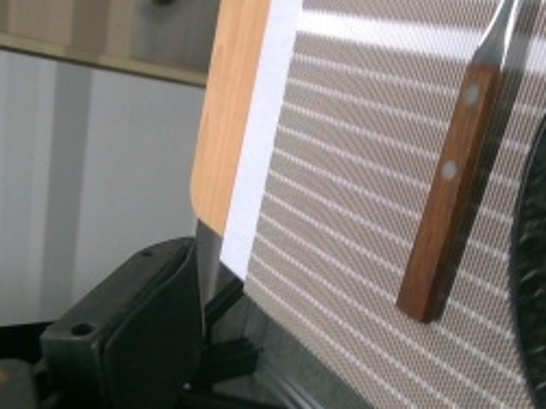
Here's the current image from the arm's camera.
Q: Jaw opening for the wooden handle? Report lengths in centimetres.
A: Just about 1.4 cm.
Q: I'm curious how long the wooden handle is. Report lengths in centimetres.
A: 9.7 cm end to end.
